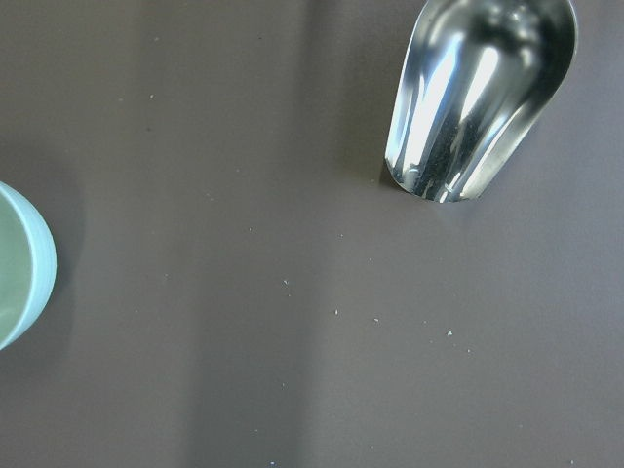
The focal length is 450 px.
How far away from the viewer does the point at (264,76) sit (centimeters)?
about 32.5 centimeters
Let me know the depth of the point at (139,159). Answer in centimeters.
about 33.5 centimeters
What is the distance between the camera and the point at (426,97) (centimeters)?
about 29.1 centimeters
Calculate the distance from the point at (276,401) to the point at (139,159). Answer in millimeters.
about 205 millimeters
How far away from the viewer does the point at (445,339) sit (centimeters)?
about 31.7 centimeters
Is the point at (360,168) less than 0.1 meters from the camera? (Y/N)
N
